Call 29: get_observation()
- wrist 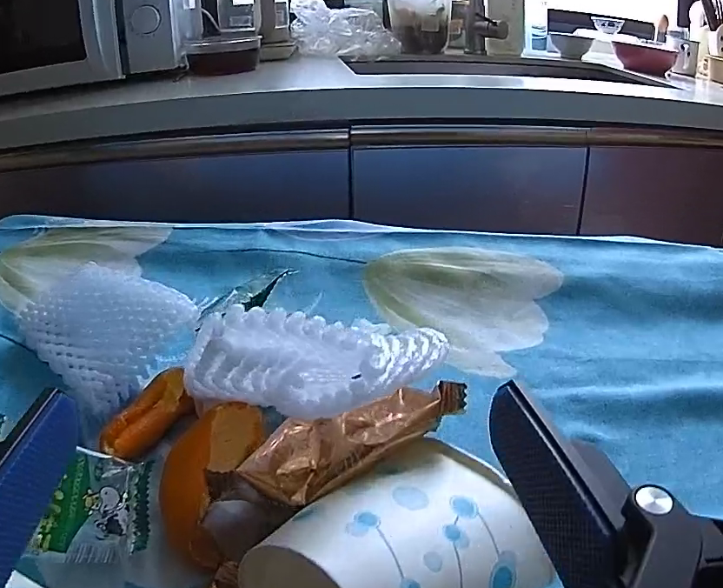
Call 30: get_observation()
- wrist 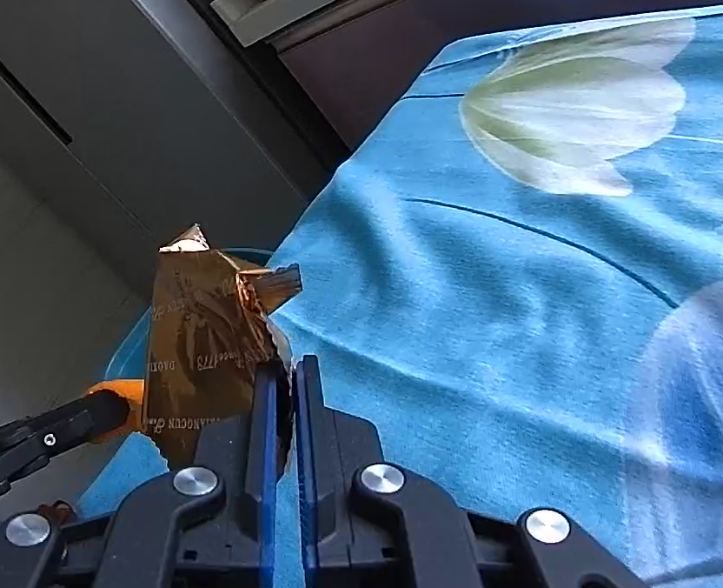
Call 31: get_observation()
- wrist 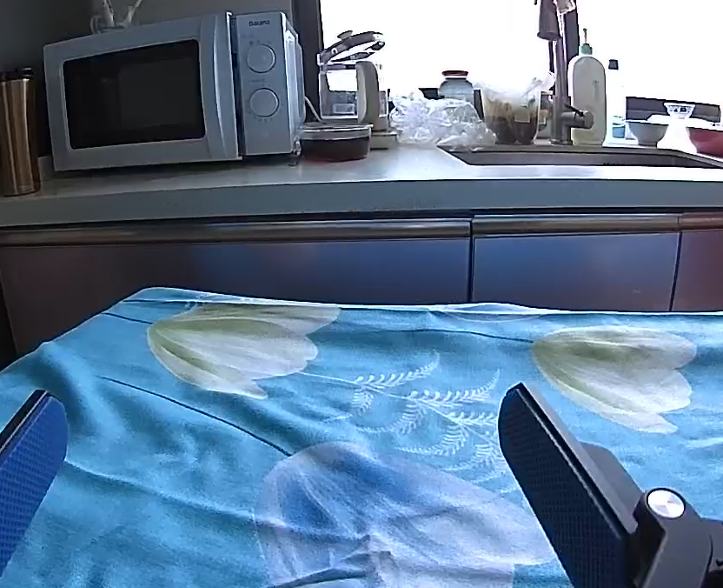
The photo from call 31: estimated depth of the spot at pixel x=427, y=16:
119 cm
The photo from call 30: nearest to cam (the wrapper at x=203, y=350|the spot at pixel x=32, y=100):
The wrapper at x=203, y=350
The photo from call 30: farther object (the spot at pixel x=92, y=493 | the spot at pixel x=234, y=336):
The spot at pixel x=92, y=493
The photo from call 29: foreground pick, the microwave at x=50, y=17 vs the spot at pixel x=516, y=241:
The spot at pixel x=516, y=241
